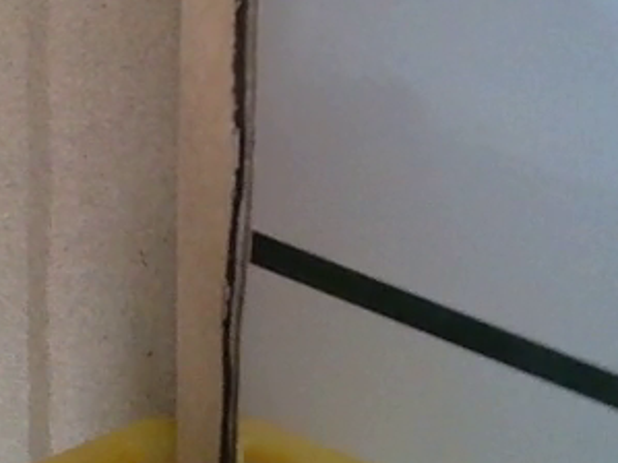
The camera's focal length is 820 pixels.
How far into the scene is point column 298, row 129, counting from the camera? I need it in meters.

0.101 m.

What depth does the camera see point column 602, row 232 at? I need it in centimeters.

10.3 cm.

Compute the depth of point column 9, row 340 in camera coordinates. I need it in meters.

0.102 m.

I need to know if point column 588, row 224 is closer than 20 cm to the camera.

Yes.

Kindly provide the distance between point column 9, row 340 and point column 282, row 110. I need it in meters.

0.045 m.

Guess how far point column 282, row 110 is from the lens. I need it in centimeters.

10.0 cm.

